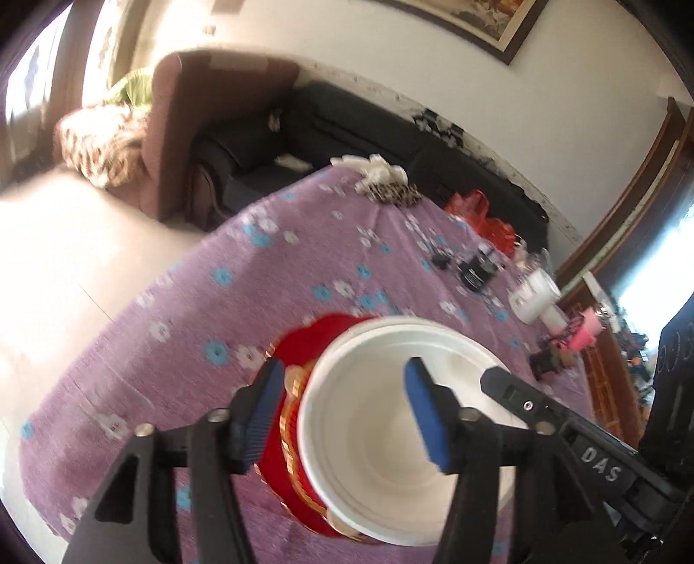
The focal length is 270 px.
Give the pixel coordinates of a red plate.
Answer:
[273, 450]

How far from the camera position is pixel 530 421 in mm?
101

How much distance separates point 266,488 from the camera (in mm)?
158

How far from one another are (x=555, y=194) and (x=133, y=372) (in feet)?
7.057

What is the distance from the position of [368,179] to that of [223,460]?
23.29 inches

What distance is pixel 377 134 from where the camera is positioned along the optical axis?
1296 mm

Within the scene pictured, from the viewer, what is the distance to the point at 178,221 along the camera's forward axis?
4.119 ft

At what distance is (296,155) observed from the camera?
140.6cm

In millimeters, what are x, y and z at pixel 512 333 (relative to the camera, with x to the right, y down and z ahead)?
(330, 80, 445)

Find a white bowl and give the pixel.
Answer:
(381, 438)

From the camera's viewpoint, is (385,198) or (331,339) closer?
(331,339)

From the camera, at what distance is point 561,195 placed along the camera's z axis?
131.5 cm

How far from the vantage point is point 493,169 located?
138.1cm

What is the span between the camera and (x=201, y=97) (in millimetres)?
818

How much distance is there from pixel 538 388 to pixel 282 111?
1753mm

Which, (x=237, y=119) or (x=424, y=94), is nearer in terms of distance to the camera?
(x=237, y=119)

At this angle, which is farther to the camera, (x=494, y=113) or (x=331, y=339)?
(x=494, y=113)

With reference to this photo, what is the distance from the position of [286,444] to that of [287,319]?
0.146m

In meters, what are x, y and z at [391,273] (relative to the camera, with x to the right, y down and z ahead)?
(0.071, -0.030, 0.397)
